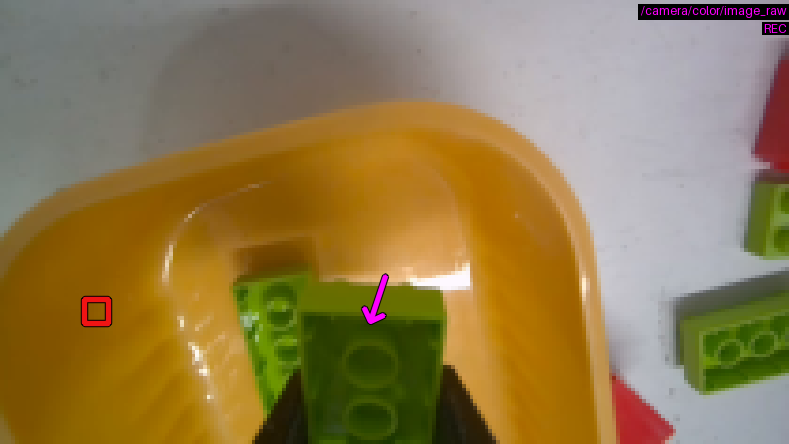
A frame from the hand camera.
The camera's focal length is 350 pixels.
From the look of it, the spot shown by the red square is 12 cm from the camera.
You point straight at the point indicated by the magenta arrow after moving 0 cm to the left and 3 cm up.
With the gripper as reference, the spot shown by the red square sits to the left.
